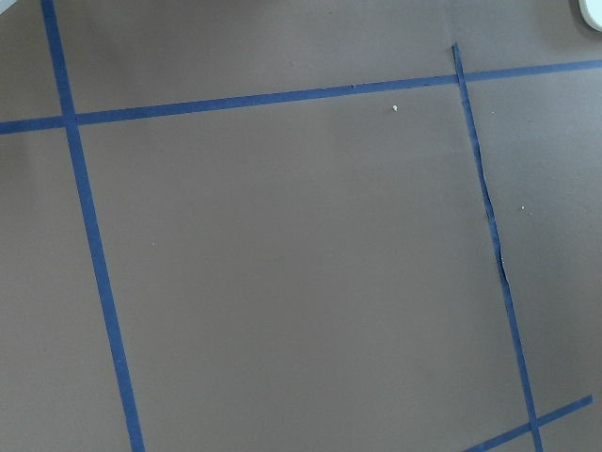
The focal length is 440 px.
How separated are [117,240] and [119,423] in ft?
0.499

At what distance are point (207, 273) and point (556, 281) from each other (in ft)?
1.331

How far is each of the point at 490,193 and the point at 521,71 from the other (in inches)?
6.12

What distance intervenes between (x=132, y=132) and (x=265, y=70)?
13.7cm

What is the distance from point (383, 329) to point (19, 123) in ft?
1.224

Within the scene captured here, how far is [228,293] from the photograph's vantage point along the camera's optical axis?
0.396 metres

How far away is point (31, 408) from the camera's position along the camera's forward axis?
1.129ft

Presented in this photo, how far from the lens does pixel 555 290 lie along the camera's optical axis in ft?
1.689

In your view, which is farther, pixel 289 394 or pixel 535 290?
pixel 535 290

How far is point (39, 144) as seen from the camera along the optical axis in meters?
0.356

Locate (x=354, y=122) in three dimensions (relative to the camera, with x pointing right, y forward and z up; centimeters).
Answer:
(5.3, 44.4, 10.7)

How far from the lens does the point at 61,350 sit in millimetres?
353

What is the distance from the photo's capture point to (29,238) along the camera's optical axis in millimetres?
350

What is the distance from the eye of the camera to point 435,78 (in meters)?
0.477

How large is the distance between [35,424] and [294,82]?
14.56 inches

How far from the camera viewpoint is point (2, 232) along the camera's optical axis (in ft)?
1.129

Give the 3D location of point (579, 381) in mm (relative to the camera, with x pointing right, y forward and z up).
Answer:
(332, 519, -183)

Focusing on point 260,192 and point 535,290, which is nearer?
point 260,192

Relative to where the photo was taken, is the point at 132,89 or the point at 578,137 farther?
the point at 578,137

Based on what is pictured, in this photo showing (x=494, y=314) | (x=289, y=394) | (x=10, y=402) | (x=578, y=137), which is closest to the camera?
(x=10, y=402)

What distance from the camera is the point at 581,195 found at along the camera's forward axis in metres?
0.535

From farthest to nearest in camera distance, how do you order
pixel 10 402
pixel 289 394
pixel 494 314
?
1. pixel 494 314
2. pixel 289 394
3. pixel 10 402

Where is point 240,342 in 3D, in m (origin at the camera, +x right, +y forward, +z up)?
(-0.055, 0.397, -0.103)
